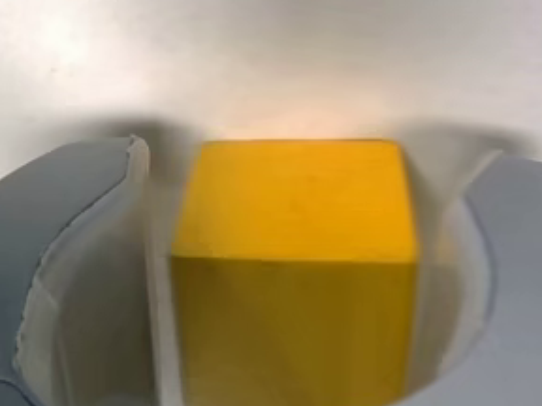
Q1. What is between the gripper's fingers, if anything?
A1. A yellow-orange block.

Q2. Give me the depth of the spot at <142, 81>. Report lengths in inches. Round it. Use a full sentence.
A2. In this image, the depth of the spot at <142, 81> is roughly 6 inches.

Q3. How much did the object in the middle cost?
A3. I can't tell its price from a photo.

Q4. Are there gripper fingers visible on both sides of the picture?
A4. Yes, on both sides.

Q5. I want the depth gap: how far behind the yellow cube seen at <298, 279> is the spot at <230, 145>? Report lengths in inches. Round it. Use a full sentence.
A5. Relative to the camera, the spot at <230, 145> is deeper than the yellow cube seen at <298, 279> by 1 inch.

